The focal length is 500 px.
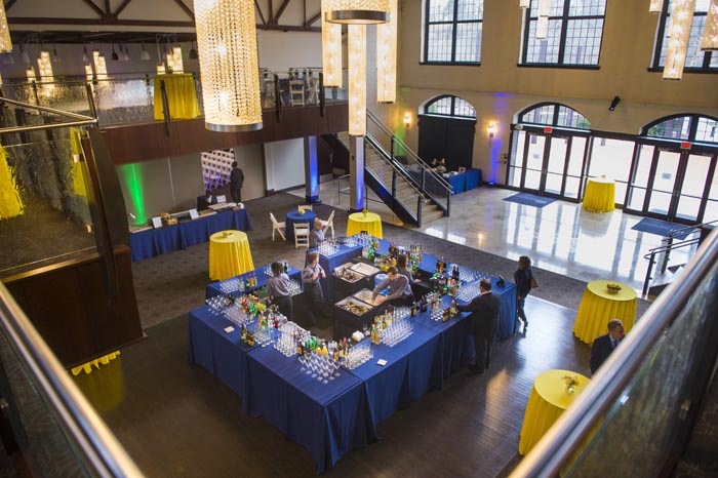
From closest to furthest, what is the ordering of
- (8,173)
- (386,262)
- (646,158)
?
(8,173) < (386,262) < (646,158)

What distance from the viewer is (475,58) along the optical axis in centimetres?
1941

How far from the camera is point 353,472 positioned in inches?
243

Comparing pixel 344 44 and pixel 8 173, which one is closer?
pixel 8 173

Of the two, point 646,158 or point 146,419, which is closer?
point 146,419

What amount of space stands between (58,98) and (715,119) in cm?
1716

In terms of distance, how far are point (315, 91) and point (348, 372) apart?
10652 mm

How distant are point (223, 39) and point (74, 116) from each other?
193 centimetres

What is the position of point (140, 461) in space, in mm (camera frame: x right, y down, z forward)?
(-2767, 2805, 6312)

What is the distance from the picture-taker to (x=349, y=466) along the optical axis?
6.27 meters

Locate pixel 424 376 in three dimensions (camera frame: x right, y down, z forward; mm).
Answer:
(965, 2044, 7402)

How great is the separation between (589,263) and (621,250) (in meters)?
1.50

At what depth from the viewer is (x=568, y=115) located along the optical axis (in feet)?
58.0

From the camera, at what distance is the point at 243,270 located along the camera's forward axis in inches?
450

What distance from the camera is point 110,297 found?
173 inches

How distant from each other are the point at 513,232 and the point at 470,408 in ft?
27.3

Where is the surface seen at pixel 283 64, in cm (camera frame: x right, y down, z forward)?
(-272, -630, 1800)

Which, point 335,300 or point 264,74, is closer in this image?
point 335,300

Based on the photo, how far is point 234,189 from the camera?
1577 centimetres

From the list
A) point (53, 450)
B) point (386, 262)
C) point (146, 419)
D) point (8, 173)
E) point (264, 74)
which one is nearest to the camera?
point (53, 450)

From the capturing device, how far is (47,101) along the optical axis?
34.7 feet

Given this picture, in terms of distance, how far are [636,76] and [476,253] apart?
834cm

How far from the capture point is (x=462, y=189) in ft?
63.0
